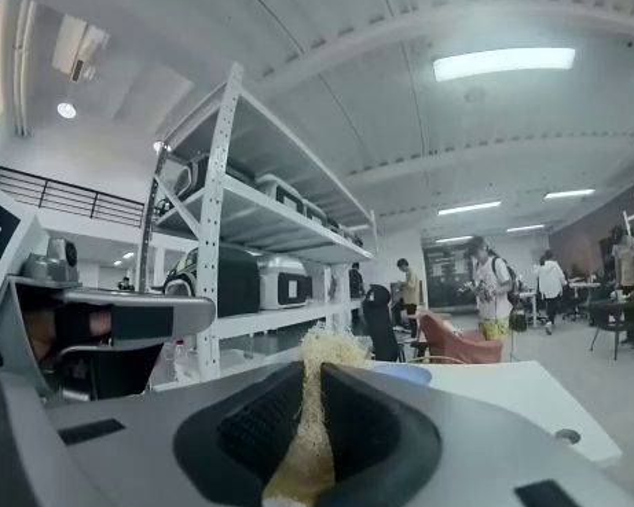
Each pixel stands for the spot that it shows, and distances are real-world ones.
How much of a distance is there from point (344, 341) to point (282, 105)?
2.303 m

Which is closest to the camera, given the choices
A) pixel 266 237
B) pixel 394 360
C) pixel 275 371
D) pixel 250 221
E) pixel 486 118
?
pixel 275 371

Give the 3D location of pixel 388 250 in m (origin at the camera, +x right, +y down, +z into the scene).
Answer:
(1.927, -0.080, 5.445)

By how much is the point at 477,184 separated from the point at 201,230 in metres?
4.441

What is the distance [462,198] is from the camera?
151.24 inches

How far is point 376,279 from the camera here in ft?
17.940

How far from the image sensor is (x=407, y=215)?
4.616m

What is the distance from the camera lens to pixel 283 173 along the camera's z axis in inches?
50.32

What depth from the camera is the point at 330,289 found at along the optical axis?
2.412m

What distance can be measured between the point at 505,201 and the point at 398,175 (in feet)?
10.679

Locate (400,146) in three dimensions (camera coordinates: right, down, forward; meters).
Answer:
(1.092, -1.408, 2.460)

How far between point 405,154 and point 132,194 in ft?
17.925

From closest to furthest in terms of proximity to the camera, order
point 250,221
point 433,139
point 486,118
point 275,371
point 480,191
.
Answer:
point 275,371 < point 250,221 < point 486,118 < point 433,139 < point 480,191

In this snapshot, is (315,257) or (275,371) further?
(315,257)

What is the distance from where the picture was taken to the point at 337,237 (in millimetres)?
1272

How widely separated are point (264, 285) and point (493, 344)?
1834 millimetres

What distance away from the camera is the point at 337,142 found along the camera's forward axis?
7.932 ft

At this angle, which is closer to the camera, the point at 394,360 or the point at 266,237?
the point at 266,237

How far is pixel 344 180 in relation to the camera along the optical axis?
10.392 feet

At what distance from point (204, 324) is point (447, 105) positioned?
2.678 metres

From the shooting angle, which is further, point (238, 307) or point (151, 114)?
point (151, 114)

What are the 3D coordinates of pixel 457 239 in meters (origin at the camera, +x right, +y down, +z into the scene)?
(3.783, -0.398, 5.011)

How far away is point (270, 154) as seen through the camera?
1073mm
